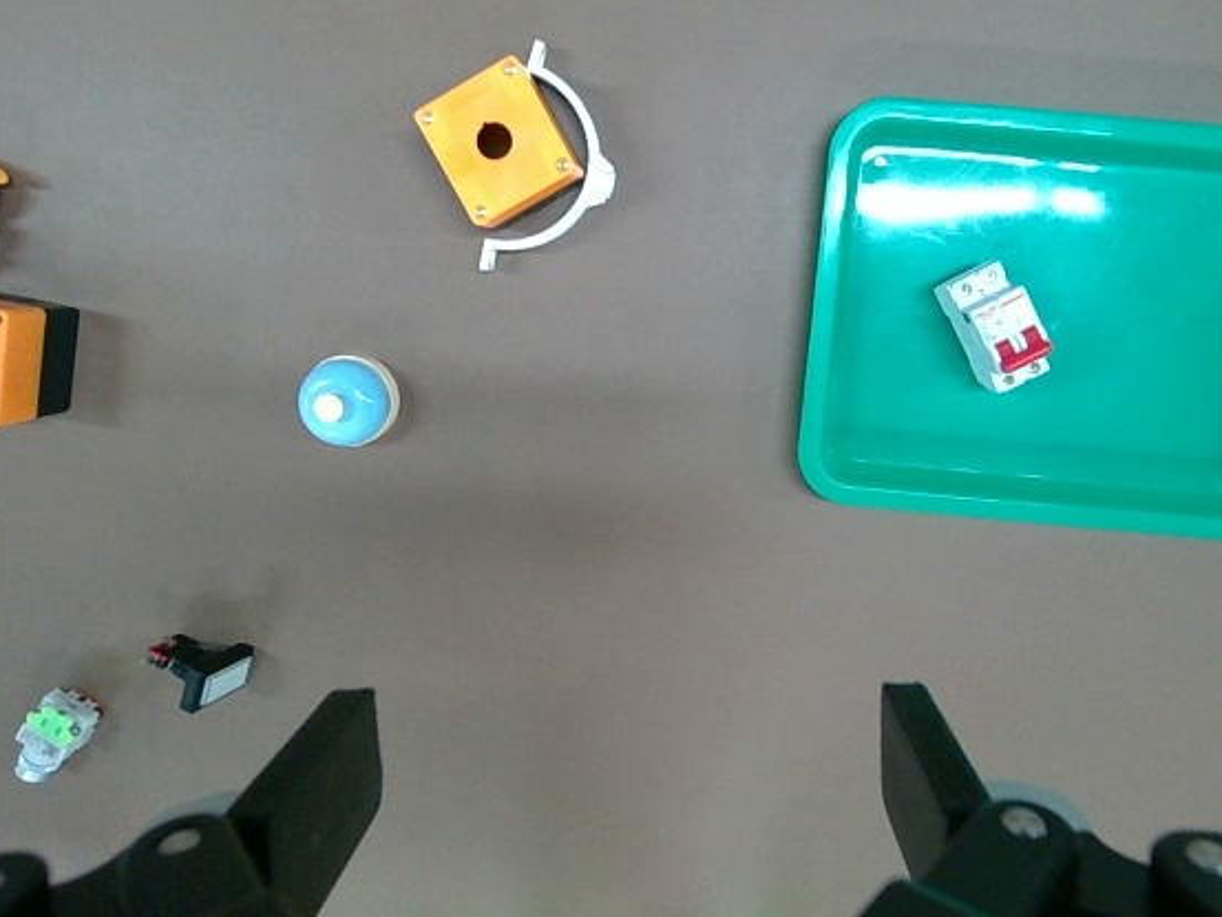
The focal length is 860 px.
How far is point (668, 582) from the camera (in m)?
0.610
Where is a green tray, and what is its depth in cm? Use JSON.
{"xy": [858, 454], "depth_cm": 59.0}
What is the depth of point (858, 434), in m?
0.589
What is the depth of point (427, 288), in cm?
58.8
